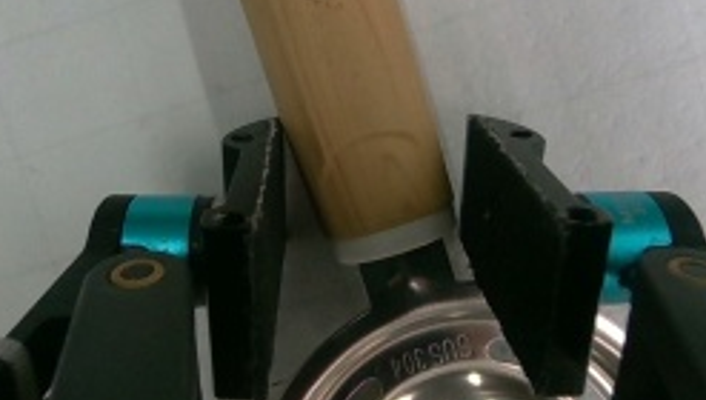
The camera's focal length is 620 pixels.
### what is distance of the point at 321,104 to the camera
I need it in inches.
3.3 in

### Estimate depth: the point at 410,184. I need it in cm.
8.5 cm

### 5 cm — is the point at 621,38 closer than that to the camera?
no

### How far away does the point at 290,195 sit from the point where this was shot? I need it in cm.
10.3 cm

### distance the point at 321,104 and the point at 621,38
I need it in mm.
62 mm

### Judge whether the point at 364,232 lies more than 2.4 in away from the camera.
yes

